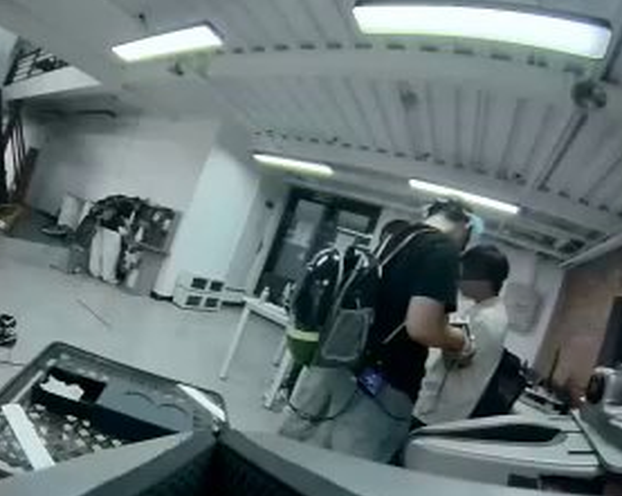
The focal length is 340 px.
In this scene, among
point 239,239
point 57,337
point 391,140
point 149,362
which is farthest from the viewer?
point 239,239

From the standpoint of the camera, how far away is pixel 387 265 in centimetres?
120.2

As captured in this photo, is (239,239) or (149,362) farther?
(239,239)

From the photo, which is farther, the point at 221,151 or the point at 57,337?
the point at 221,151

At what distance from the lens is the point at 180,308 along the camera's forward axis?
4423mm

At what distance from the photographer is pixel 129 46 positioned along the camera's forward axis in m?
2.38

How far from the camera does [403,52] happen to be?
242.7 cm

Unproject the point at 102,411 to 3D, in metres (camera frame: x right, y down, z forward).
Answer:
(-0.448, 0.373, 0.606)

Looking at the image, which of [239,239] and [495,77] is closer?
[495,77]

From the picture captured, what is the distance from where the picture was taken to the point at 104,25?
2755mm

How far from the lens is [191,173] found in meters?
4.61

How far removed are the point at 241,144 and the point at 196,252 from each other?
5.983ft

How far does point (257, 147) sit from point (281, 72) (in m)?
2.44

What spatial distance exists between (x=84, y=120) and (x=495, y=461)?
761.5 centimetres

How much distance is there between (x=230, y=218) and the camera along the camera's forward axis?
531.3cm

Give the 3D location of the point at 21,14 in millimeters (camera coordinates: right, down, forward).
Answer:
(-2985, -2747, 2455)

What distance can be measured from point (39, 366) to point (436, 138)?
3910 millimetres

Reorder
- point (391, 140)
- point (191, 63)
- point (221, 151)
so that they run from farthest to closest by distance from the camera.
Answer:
point (221, 151) → point (391, 140) → point (191, 63)

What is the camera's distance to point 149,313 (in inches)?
143.54

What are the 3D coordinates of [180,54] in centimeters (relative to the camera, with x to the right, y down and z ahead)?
(-132.2, -217.6, 328.6)

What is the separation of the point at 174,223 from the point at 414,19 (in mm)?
3884

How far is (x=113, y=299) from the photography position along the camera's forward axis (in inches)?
138.40

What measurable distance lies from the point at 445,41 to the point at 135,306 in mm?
4028
